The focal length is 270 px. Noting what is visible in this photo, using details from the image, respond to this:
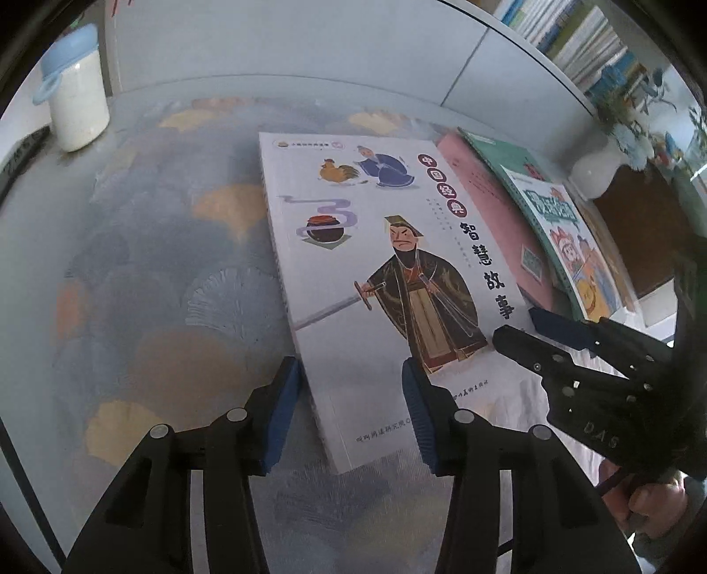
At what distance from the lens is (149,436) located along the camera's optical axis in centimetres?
5.6

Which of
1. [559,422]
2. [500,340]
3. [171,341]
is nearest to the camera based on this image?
[559,422]

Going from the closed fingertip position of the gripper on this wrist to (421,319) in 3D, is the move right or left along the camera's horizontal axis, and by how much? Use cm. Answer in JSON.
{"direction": "right", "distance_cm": 3.7}

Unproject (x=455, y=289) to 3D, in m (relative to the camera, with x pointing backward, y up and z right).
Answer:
(-0.154, 0.003, 0.062)

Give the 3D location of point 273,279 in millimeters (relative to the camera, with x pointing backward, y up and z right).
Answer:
(-132, 8, -39)

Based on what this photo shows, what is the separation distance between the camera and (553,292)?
19.7 cm

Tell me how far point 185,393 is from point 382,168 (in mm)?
187

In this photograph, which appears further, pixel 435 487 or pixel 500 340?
pixel 500 340

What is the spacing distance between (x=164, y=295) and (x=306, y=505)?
0.391 ft

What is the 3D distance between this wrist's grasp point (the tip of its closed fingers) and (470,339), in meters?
0.070

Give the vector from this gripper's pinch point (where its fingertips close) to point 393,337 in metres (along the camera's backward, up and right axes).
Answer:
(-0.001, 0.014, 0.021)

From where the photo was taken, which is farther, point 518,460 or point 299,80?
point 299,80

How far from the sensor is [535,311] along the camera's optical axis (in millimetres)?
162

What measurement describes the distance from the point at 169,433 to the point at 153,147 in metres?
0.207

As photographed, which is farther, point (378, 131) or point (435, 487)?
point (378, 131)

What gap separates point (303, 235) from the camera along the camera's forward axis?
14.1 cm

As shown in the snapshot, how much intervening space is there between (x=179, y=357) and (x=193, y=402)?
22 mm

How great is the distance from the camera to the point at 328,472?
10.2 centimetres

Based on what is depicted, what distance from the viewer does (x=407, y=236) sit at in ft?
0.529

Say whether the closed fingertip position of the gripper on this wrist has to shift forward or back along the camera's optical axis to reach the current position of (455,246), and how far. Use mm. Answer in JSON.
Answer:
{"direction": "forward", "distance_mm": 39}

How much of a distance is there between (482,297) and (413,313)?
0.054m

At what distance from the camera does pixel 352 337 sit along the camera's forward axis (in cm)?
12.5

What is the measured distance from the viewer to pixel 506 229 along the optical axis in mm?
208

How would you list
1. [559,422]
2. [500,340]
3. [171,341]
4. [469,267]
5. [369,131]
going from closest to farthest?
[559,422]
[171,341]
[500,340]
[469,267]
[369,131]

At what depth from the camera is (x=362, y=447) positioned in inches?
4.27

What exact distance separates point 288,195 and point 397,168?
9.1 cm

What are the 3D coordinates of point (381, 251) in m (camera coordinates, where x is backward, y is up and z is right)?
(-0.151, 0.024, 0.017)
